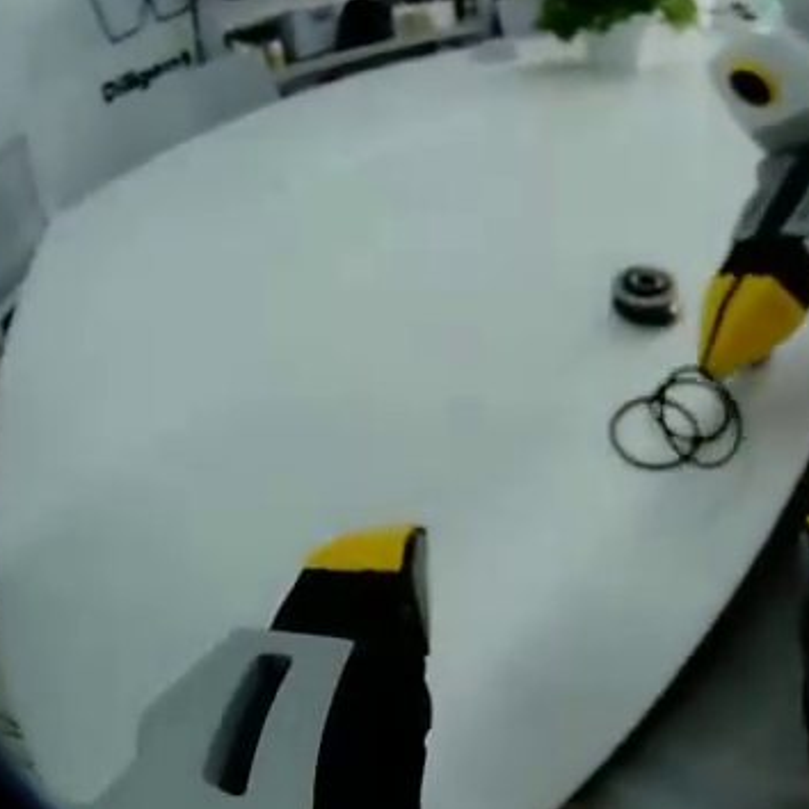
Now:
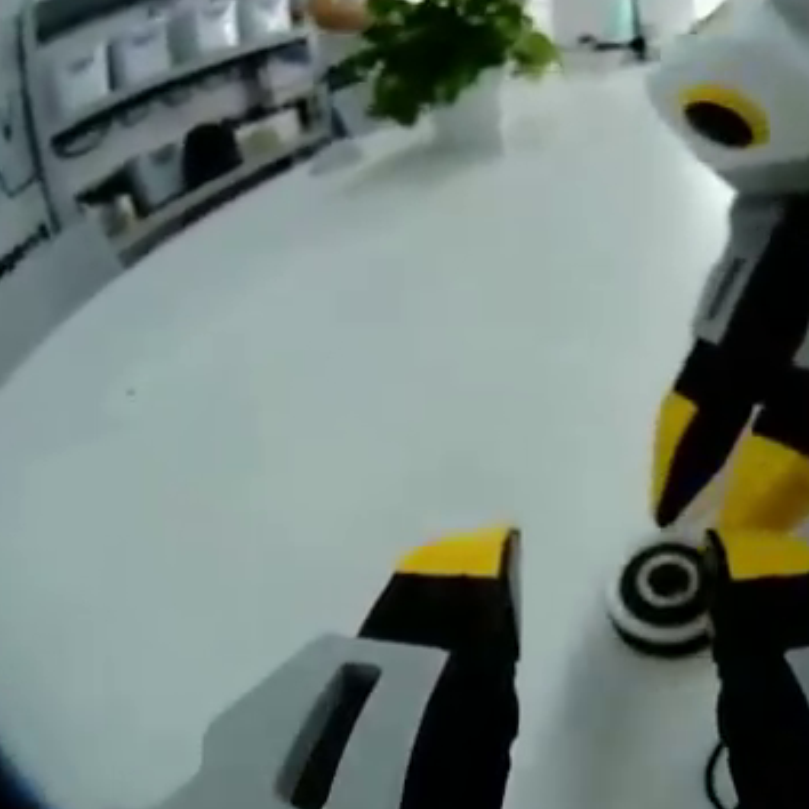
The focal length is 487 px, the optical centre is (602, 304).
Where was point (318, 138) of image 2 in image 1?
[470, 32]
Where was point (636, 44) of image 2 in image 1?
hidden
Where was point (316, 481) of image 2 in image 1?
[462, 226]
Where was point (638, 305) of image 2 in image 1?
[690, 191]
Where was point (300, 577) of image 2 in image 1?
[440, 263]
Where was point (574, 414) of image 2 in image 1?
[628, 227]
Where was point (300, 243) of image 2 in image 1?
[461, 107]
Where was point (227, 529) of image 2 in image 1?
[392, 240]
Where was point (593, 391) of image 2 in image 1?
[643, 221]
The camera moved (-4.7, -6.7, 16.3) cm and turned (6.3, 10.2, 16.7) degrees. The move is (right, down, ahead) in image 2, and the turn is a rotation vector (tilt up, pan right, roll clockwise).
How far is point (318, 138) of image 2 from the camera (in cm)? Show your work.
Match in image 1: (470, 32)
Lens distortion: too large to triangulate
Estimated depth: about 210.9 cm
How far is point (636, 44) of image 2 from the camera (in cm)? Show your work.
Match in image 1: hidden, so can't triangulate
Estimated depth: about 184.5 cm
